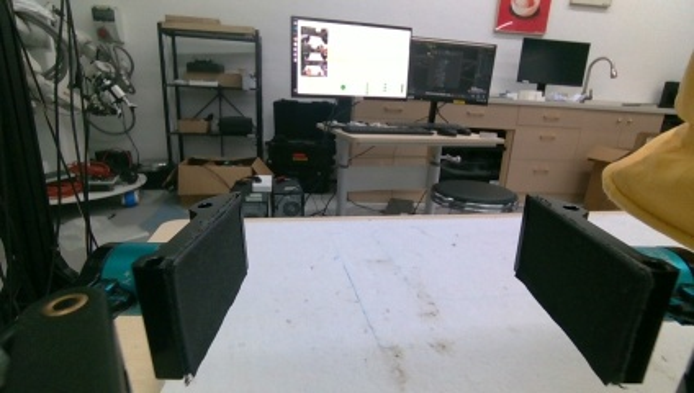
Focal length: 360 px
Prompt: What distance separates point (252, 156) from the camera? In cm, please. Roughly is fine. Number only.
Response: 314

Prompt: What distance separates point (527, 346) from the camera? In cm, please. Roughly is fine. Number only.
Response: 26

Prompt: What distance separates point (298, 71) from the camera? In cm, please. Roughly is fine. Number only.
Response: 170

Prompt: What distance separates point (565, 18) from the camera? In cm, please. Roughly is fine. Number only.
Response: 321

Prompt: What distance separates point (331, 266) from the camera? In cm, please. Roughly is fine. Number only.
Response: 36

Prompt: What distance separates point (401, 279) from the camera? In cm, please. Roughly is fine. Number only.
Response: 34

